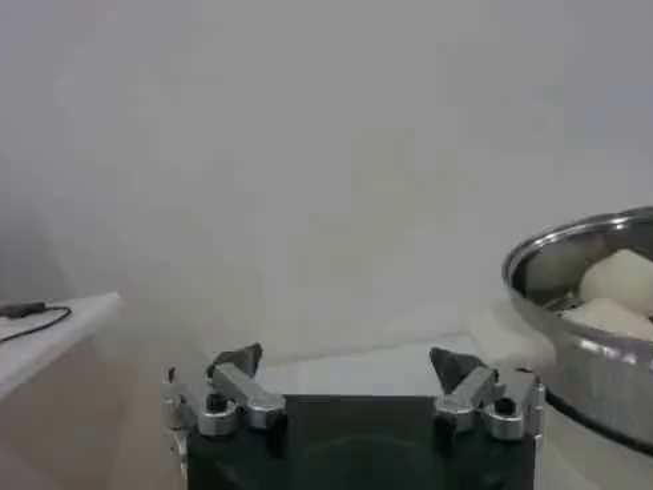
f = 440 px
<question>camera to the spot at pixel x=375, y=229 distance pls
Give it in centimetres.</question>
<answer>Approx. 69.7cm.</answer>
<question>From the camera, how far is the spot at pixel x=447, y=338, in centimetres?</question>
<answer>Approx. 72.1cm.</answer>
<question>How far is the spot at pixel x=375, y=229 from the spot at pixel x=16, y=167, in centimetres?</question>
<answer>Approx. 62.3cm.</answer>
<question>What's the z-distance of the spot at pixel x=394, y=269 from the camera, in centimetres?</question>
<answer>Approx. 71.2cm.</answer>
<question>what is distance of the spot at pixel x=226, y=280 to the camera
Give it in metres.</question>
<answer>Approx. 0.759m.</answer>
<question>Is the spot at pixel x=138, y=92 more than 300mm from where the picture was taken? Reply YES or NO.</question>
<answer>YES.</answer>
